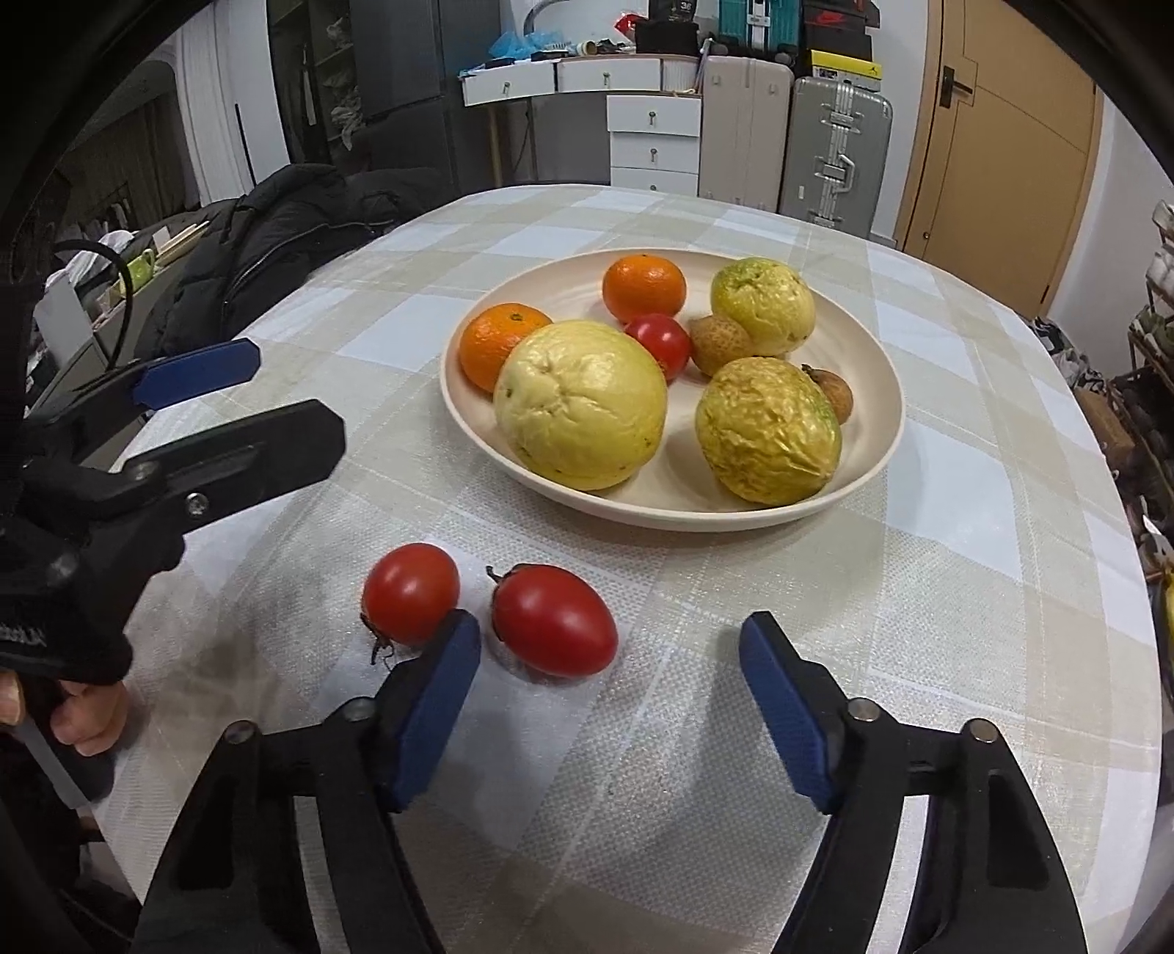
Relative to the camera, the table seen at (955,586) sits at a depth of 13 centimeters.
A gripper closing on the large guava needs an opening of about 5 centimeters.
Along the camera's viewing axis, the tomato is 18 centimeters out.
